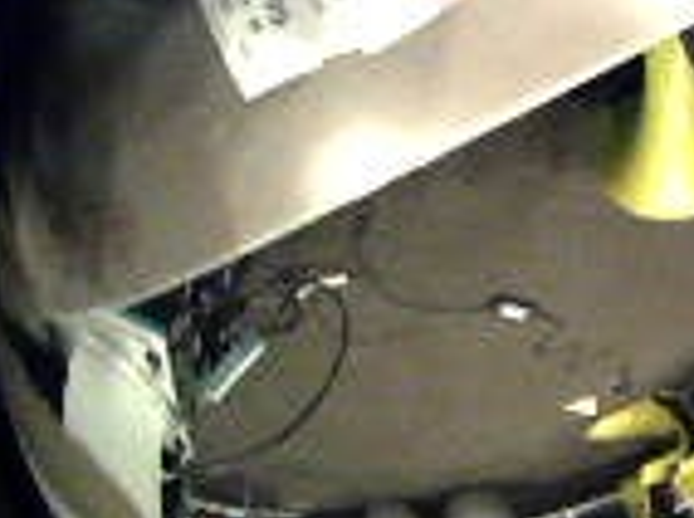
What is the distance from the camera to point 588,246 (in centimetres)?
98.2

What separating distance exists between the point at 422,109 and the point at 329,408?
1.729 m

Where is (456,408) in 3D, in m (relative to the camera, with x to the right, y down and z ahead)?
(0.417, 0.669, 1.656)

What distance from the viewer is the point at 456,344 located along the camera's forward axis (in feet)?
4.395

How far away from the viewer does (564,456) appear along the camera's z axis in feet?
7.306

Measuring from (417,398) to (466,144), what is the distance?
3.722ft

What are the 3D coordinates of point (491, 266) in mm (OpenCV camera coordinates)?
(409, 27, 1077)

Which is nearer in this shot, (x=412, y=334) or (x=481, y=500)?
(x=412, y=334)

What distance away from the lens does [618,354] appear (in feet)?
4.547

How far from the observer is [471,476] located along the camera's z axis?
2306 mm

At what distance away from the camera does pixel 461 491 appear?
248.5 cm

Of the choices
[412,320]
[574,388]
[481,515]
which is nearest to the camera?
[412,320]

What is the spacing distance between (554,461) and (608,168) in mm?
2536

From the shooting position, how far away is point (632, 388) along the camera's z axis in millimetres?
1622

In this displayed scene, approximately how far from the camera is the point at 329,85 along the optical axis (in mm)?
89

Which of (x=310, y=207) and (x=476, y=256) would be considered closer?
(x=310, y=207)

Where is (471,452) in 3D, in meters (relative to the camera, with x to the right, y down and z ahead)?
(0.553, 1.095, 2.015)

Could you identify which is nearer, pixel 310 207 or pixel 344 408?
pixel 310 207

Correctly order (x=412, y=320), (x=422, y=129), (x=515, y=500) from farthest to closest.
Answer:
1. (x=515, y=500)
2. (x=412, y=320)
3. (x=422, y=129)

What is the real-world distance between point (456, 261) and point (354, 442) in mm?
1254

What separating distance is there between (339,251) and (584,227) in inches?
27.60

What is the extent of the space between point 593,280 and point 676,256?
1.174ft

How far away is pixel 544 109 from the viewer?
2.410ft
